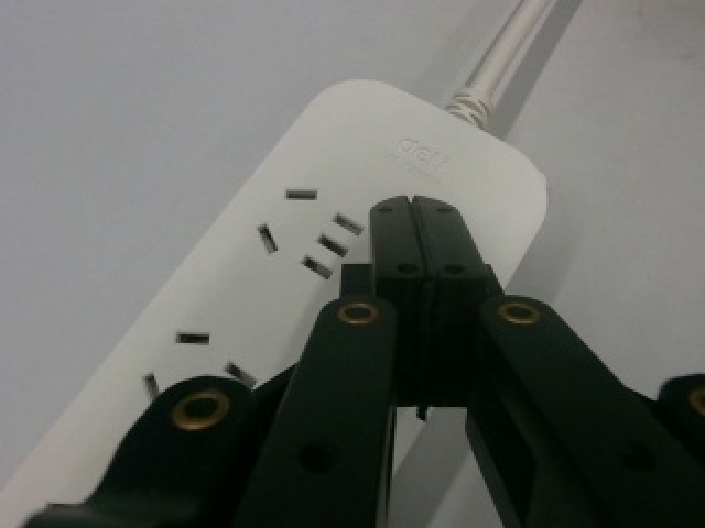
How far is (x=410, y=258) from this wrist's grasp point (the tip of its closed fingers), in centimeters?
2.3

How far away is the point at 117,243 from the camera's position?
0.155 metres

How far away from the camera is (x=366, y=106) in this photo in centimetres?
12.5

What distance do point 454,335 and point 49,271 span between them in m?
0.134

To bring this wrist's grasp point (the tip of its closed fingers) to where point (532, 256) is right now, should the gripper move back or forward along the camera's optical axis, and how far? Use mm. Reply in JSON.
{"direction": "forward", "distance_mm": 32}

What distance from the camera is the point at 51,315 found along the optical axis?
0.490ft

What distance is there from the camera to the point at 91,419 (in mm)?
107

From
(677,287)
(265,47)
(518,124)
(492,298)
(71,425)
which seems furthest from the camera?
(265,47)

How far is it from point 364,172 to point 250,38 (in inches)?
3.64

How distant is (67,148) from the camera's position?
0.554 feet

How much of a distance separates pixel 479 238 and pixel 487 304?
0.038m

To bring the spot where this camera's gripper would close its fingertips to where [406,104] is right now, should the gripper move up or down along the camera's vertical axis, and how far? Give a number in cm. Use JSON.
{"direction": "up", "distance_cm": 3.7}

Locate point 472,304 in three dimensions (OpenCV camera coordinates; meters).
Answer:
(0.020, 0.007, 0.080)

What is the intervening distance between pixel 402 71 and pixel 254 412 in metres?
0.137

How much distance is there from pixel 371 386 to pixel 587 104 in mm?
138

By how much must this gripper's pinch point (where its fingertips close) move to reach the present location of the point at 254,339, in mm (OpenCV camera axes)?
(-33, 22, 2)

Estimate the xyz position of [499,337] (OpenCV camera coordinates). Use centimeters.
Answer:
(2.1, 1.1, 6.8)

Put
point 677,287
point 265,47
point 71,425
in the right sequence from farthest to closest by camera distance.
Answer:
point 265,47 > point 677,287 > point 71,425

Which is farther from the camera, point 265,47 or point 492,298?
point 265,47

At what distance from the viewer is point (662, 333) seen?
12.8cm

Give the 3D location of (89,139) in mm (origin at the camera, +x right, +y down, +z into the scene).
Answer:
(-90, -43, 169)

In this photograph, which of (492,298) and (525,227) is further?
(525,227)

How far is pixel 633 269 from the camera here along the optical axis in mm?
135

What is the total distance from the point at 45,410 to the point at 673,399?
15.4 centimetres

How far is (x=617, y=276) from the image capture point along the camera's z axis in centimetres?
13.5

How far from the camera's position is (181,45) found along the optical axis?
7.04 inches

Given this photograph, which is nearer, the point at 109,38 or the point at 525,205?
the point at 525,205
